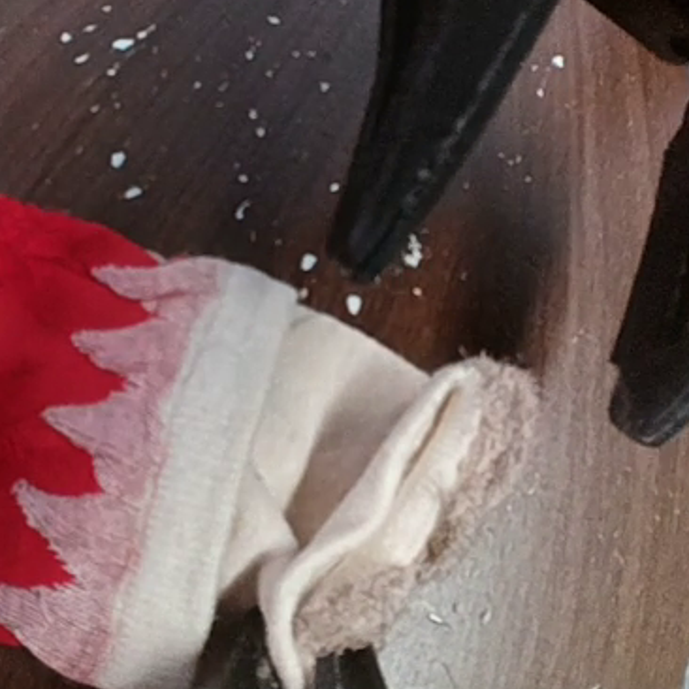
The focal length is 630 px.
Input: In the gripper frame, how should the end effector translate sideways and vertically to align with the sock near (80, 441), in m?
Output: left by 0.033 / up by 0.032
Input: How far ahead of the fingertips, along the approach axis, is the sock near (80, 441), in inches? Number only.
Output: 0.3
